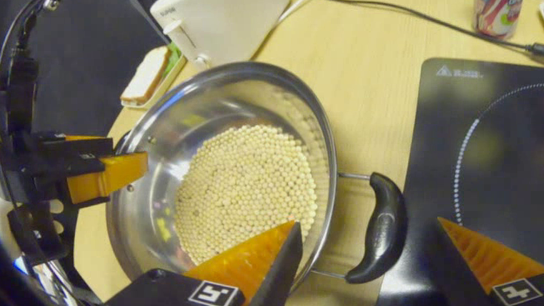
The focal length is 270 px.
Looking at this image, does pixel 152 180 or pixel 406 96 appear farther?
pixel 152 180

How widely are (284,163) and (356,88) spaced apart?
0.426ft

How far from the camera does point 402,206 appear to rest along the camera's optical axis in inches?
5.77

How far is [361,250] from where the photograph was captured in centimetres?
20.3

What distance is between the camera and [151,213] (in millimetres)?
281

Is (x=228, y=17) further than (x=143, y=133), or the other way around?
(x=228, y=17)

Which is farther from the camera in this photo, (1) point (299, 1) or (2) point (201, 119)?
(1) point (299, 1)

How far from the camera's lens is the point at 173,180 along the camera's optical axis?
0.300 m

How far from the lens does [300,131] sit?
0.235 meters

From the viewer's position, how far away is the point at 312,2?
431 millimetres

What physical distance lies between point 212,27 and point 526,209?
0.399 meters

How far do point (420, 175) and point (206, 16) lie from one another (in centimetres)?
32.2

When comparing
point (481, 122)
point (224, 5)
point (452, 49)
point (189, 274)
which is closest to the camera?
point (189, 274)

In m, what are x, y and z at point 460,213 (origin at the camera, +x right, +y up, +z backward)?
(0.120, -0.050, -0.143)

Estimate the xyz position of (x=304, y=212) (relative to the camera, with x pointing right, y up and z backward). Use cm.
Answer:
(2.4, -5.5, -21.5)

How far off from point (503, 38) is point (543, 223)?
0.277m

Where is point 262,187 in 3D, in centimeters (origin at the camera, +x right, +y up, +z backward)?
(-0.9, -3.5, -24.6)

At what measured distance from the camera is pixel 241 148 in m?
0.274

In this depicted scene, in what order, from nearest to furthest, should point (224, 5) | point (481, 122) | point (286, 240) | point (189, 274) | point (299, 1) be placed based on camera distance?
point (189, 274), point (286, 240), point (481, 122), point (224, 5), point (299, 1)

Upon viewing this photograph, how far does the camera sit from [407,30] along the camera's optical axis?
297 mm

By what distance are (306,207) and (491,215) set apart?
14.1cm

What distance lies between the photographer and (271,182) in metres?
0.244

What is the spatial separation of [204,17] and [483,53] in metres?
0.361
